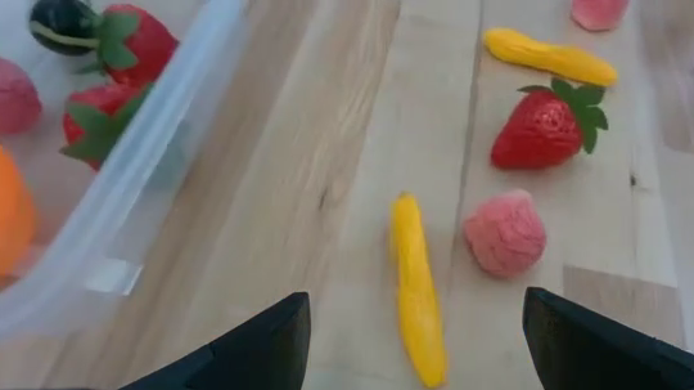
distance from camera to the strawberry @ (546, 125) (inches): 6.4
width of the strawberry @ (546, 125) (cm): 3.8
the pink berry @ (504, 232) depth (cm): 14.3
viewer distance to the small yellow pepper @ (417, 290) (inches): 5.6
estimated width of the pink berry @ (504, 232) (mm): 27
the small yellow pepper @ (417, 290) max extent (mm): 69
